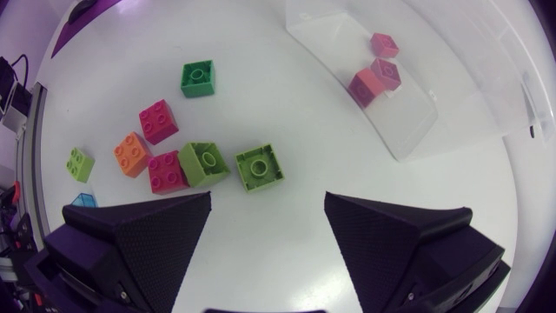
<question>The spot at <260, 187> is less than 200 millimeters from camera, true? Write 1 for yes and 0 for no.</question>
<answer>1</answer>
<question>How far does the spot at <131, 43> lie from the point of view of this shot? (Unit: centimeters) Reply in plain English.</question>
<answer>The spot at <131, 43> lies at roughly 22.2 centimeters from the camera.</answer>
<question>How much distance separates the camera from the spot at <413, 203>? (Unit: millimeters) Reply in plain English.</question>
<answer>The range from the camera to the spot at <413, 203> is 171 millimeters.</answer>
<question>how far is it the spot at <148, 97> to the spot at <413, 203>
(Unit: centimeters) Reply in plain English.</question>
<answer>The spot at <413, 203> lies at a distance from the spot at <148, 97> of about 32.3 centimeters.</answer>
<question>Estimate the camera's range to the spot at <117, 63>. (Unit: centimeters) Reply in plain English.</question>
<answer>The estimated depth of the spot at <117, 63> from the camera is 21.0 centimeters.</answer>
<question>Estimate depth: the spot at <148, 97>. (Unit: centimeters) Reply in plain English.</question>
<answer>From the viewpoint of this photo, the spot at <148, 97> is 19.2 centimeters away.</answer>
